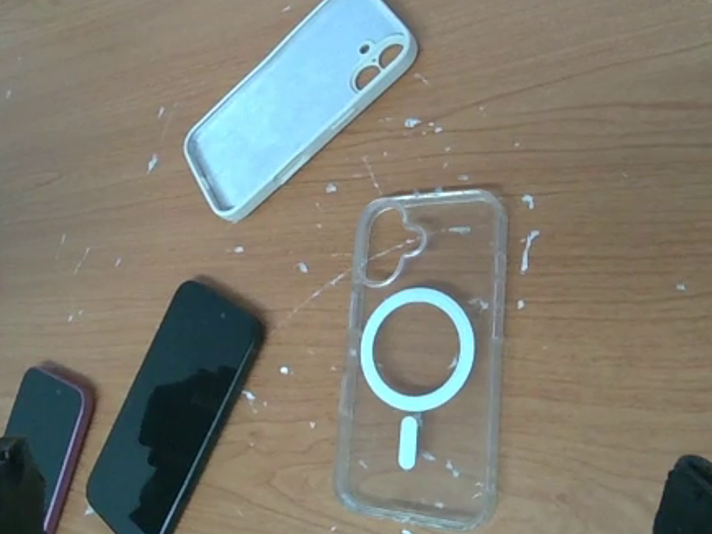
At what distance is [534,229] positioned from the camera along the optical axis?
29.1cm

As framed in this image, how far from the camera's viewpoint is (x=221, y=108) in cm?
40.1

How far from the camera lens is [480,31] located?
33.0 centimetres

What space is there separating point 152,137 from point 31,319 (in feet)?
0.52

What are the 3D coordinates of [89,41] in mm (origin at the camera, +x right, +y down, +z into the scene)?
(-217, -183, 508)

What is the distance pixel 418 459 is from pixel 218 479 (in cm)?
11.8

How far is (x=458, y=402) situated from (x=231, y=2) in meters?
0.31

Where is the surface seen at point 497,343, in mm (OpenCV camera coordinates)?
(63, 34, 286)

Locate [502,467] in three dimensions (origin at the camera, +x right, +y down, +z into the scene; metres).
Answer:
(0.062, 0.085, 0.273)

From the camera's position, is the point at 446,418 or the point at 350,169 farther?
the point at 350,169

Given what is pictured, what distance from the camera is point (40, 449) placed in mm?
404

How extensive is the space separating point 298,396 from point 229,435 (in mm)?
48

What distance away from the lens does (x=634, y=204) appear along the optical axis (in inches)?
10.73

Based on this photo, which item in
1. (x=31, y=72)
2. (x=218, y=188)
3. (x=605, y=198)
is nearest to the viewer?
(x=605, y=198)

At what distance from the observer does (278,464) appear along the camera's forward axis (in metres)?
0.33

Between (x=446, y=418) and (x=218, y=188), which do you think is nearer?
(x=446, y=418)

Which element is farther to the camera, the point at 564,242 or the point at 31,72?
the point at 31,72

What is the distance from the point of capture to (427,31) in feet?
1.14

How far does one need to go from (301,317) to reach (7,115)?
37.5 centimetres

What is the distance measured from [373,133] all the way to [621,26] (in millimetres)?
132

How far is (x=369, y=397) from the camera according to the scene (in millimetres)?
311

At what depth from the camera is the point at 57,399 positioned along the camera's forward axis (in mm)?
406

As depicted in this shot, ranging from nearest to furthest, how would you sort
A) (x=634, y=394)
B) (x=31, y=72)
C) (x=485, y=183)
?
1. (x=634, y=394)
2. (x=485, y=183)
3. (x=31, y=72)
